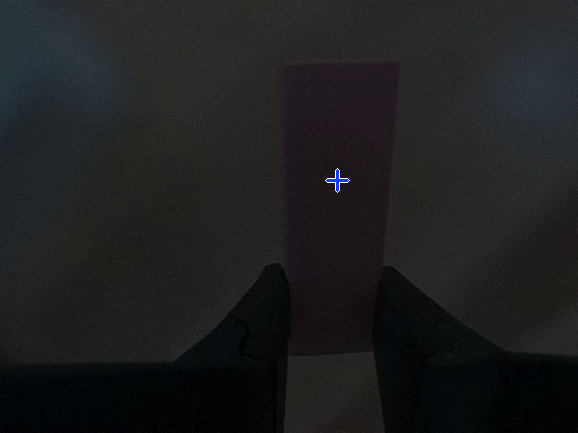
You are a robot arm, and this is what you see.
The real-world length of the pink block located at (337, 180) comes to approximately 7 cm.
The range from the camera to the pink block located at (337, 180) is 9 cm.
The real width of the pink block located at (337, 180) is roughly 2 cm.
